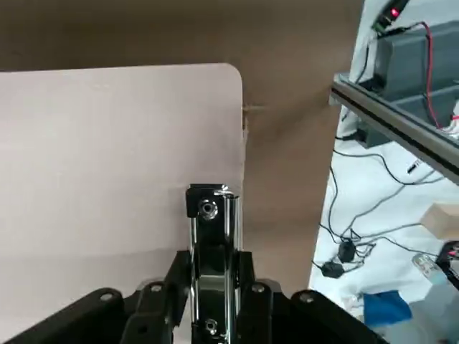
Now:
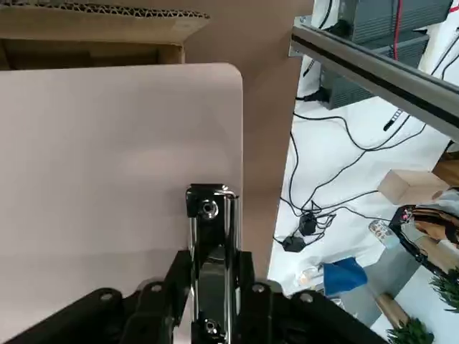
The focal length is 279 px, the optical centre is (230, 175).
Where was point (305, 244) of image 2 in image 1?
[344, 270]
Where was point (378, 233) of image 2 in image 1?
[422, 267]
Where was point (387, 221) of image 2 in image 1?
[433, 256]
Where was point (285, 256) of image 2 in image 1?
[324, 281]
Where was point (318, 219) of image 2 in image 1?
[358, 247]
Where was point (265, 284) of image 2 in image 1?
on the gripper
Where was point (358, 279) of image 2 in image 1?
[401, 313]
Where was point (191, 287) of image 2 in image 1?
moved
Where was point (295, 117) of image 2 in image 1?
[334, 154]
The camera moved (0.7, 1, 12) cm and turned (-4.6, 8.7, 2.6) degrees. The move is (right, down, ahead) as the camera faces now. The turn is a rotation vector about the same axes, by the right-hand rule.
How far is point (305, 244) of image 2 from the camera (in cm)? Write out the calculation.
Match in image 1: (344, 270)
Lens distortion: small
Without the rotation = (344, 270) rotated by (4.6, -8.7, -2.6) degrees = (299, 238)
Parallax in x = 299 - 305 = -6 px, too small to triangulate
Depth ≈ 106.0 cm
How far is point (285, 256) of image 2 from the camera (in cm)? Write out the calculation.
Match in image 1: (324, 281)
Lens distortion: small
Without the rotation = (324, 281) rotated by (4.6, -8.7, -2.6) degrees = (281, 249)
Parallax in y = 249 - 256 = -7 px, too small to triangulate
Depth ≈ 111.3 cm
